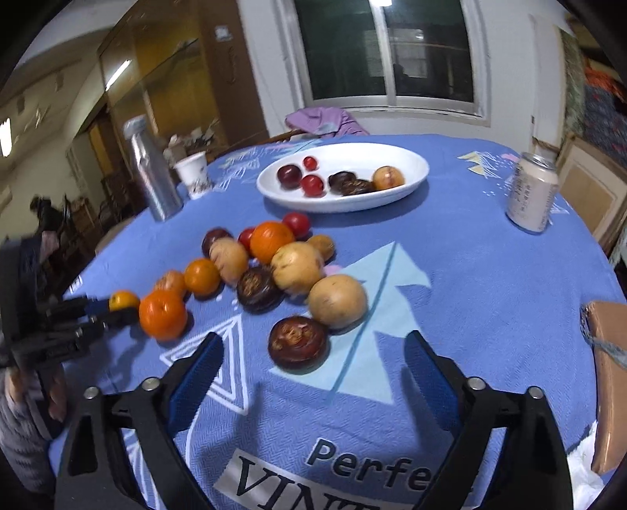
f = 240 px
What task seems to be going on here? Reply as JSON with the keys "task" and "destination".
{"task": "sorting or moving fruit", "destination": "white plate"}

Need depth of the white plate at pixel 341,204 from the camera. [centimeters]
It's 25.4 cm away.

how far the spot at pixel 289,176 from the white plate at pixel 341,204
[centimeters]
It comes to 12.6 cm.

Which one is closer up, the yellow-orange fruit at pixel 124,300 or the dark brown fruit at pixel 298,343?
That's the dark brown fruit.

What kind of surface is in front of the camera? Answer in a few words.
A table with a patterned blue cloth

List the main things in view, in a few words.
Assorted fruit, plate, metal bottle, paper cup, can, grippers

